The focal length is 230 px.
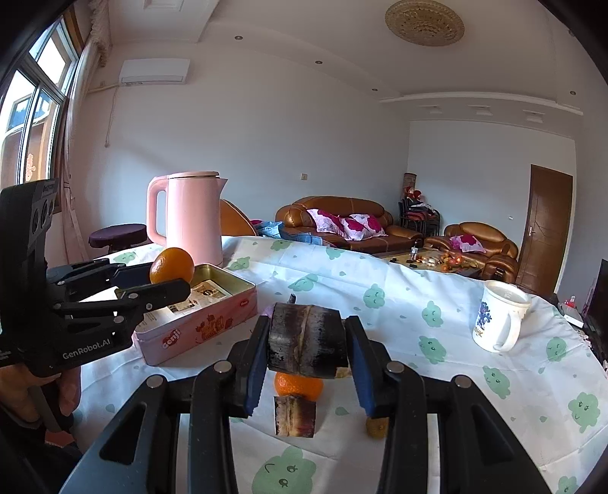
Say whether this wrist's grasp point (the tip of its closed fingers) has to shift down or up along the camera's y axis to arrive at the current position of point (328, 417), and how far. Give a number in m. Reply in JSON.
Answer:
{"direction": "down", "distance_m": 0.111}

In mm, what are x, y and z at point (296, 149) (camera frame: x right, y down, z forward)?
(-143, -1485, 2839)

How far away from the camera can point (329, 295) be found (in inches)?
17.13

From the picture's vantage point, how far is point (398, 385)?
66 mm

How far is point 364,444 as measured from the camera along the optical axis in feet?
0.507

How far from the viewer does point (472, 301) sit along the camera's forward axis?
0.371 meters

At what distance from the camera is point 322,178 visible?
3.189 metres

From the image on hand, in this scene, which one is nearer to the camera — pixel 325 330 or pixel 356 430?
pixel 325 330

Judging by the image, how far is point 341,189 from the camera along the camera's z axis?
11.261ft

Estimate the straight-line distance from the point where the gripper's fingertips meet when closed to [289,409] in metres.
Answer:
0.088

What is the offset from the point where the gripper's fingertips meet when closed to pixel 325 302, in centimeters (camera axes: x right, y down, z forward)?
(3.1, 3.7, 28.6)

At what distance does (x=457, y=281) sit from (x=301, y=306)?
43.5cm

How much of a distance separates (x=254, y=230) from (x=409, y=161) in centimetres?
415.3

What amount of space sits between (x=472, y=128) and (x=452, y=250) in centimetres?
253.8

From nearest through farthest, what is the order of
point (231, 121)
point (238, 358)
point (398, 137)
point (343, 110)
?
point (238, 358) → point (231, 121) → point (343, 110) → point (398, 137)

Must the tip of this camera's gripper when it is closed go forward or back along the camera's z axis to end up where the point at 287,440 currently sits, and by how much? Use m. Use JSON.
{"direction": "forward", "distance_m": 0.028}

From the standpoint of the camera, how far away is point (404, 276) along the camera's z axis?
453 mm

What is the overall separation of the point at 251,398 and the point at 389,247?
297.1 cm

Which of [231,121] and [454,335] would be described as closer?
[454,335]

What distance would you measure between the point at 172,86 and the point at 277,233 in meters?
2.171

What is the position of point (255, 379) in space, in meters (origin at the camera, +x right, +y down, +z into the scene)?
(-0.019, 0.044, 0.078)

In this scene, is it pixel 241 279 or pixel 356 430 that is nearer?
pixel 356 430

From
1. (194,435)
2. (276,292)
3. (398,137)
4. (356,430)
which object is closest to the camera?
(194,435)

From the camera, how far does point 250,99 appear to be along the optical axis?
226.6 centimetres

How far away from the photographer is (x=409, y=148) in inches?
163.30

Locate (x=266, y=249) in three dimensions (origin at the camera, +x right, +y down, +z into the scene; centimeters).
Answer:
(-9.7, -3.1, 56.3)

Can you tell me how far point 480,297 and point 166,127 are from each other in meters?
2.806
